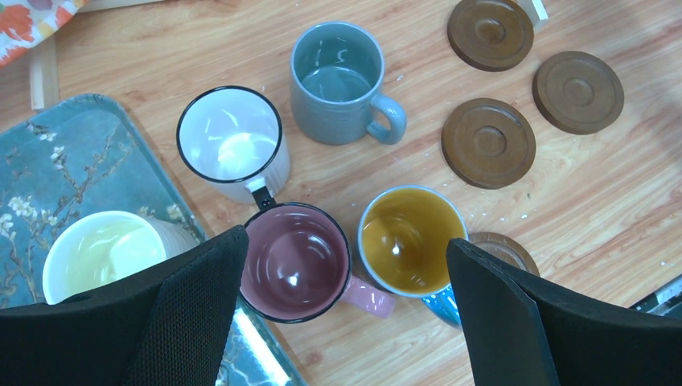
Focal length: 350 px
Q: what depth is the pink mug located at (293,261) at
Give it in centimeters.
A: 35.6 centimetres
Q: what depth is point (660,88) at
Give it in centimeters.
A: 44.3 centimetres
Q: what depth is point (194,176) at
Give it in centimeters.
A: 37.9 centimetres
